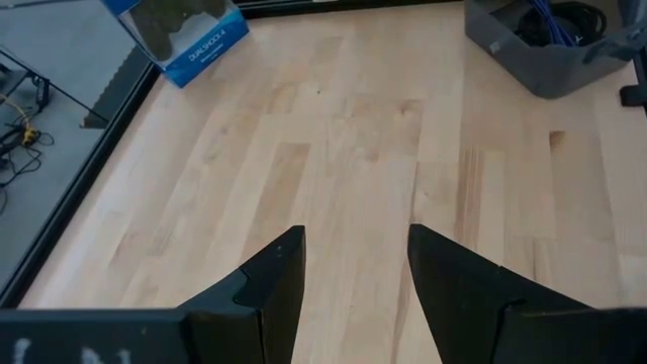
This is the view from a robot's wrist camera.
In the end effector's own frame, reaching the grey bin at <553, 69> takes a move of 23.5 cm to the right, 5.4 cm up and 27.7 cm forward.
